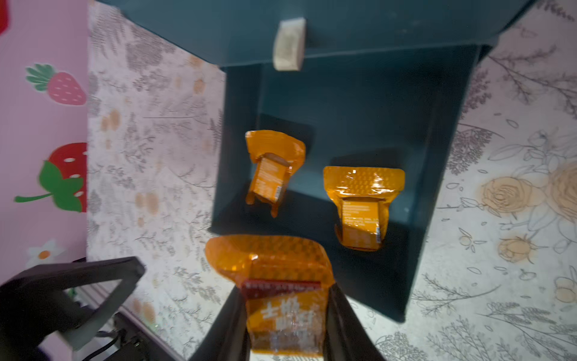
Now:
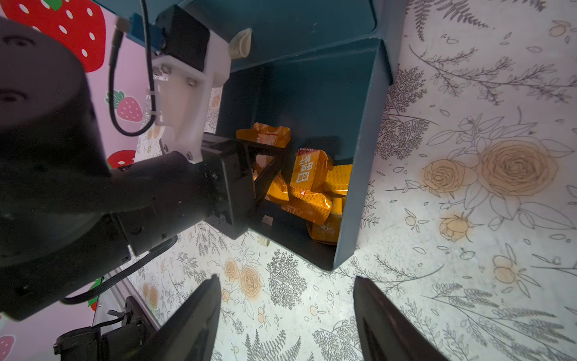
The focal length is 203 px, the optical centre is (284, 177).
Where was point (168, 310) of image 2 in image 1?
[172, 326]
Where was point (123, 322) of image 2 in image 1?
[117, 344]
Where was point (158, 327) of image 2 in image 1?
[161, 342]
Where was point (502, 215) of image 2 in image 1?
[569, 238]
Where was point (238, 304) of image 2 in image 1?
hidden
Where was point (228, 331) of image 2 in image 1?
hidden
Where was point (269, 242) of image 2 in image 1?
hidden
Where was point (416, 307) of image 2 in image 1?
[469, 324]
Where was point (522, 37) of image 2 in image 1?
out of view
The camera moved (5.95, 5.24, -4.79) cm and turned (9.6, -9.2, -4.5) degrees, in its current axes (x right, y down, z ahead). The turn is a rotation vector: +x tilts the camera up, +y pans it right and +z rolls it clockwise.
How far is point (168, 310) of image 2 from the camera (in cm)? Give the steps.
Same point in image 1: (172, 326)
Lens distortion: small, but non-square pixels can throw off triangulation
Depth ~ 39.2 cm
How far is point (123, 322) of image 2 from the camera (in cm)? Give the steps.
Same point in image 1: (117, 344)
Lens distortion: small, but non-square pixels can throw off triangulation
Depth ~ 45.9 cm
